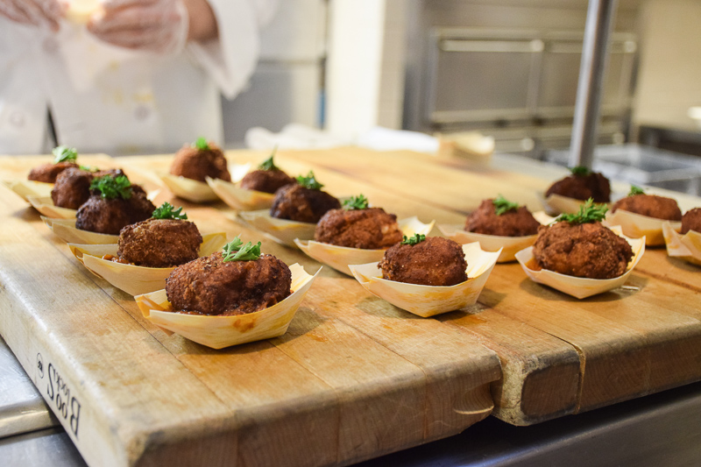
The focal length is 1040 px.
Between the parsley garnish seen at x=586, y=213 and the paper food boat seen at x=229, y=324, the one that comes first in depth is the paper food boat.
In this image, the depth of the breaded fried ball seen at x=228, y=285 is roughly 64.2 centimeters.
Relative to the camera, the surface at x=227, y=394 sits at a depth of 57.2 centimeters.
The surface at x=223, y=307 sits 63.9 centimeters from the camera.
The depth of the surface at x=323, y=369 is 60.9 centimeters.
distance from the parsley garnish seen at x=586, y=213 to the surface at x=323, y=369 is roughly 27.1 centimeters
